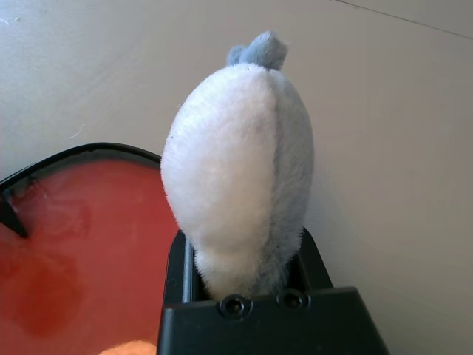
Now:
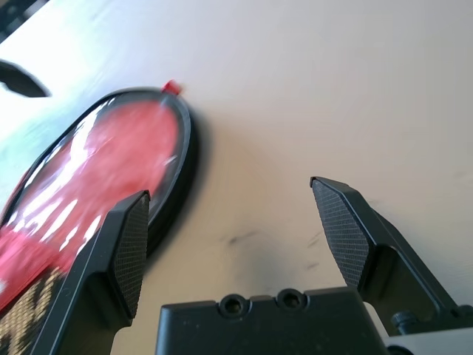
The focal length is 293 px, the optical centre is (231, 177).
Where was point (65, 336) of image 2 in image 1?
on the gripper
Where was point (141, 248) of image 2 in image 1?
on the gripper
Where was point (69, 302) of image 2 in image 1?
on the gripper
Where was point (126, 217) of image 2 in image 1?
on the gripper
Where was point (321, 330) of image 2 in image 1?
on the gripper
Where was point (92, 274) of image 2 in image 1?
on the gripper
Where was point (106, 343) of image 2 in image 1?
on the gripper
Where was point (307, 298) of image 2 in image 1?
on the gripper
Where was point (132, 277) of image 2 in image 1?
on the gripper
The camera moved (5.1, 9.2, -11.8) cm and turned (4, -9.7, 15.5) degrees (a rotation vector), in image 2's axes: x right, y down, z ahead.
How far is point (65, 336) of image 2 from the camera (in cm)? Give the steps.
In image 1: it moves with the camera, so can't triangulate
Estimated depth ~ 6.4 cm
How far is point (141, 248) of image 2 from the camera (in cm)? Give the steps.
In image 1: it moves with the camera, so can't triangulate
Estimated depth ~ 11.4 cm
